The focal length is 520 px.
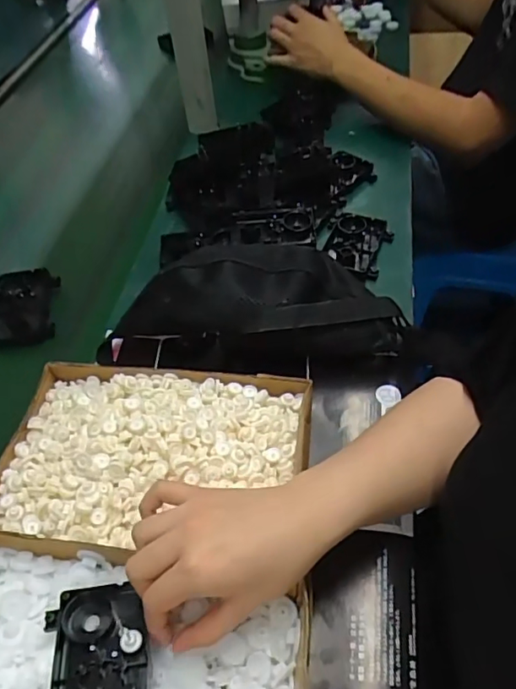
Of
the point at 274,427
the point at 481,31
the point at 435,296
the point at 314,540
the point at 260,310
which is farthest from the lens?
the point at 435,296

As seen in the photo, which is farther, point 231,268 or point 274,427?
point 231,268

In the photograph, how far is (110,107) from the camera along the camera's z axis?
1.162m

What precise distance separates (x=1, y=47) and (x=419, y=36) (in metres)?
0.823

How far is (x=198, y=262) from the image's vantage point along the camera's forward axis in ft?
1.712

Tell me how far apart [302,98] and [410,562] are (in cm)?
65.2

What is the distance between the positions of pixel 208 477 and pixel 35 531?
0.465ft

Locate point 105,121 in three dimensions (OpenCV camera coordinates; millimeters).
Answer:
(-337, -489, 1180)

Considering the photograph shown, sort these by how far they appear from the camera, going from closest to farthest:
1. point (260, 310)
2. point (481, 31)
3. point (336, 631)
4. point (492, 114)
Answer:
point (336, 631), point (260, 310), point (492, 114), point (481, 31)

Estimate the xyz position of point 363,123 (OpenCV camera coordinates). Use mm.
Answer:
(162, -338, 822)

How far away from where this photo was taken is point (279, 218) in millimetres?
641

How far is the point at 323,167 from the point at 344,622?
559 mm

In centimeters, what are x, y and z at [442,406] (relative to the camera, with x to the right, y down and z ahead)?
(14.2, 4.8, 40.2)

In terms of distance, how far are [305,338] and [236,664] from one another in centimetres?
28.1

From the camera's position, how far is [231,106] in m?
0.862

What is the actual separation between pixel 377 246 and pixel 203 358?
0.902 ft

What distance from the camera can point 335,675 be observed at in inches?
14.38

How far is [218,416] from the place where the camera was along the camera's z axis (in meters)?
0.452

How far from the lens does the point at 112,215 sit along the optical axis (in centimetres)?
85.1

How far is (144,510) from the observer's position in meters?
0.363

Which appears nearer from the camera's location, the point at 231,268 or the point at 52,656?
the point at 52,656

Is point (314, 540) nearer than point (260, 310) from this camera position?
Yes

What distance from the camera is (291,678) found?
34.2 centimetres
